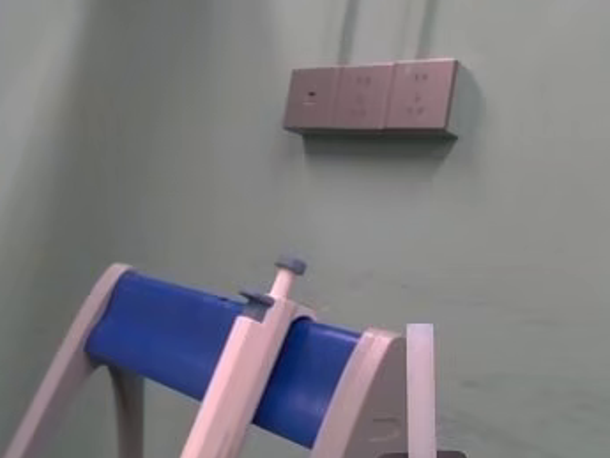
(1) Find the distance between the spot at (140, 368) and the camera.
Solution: Estimated at 502 millimetres.
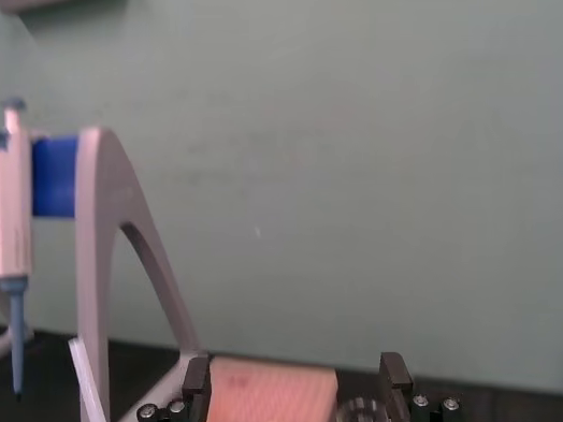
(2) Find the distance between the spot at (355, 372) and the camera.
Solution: Estimated at 427 millimetres.
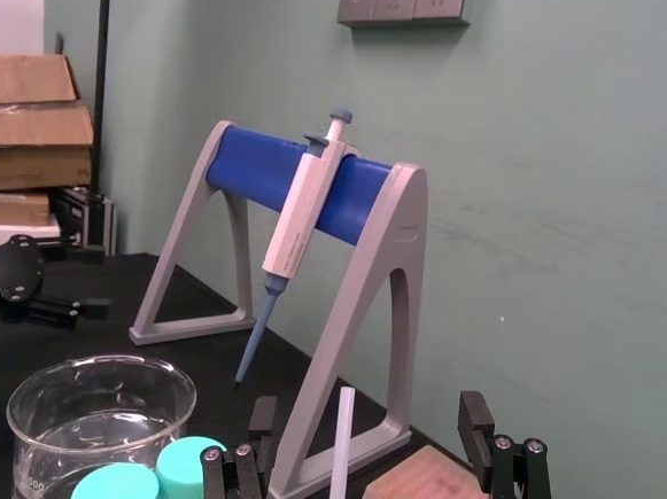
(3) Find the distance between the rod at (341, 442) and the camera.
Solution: Estimated at 201 millimetres.
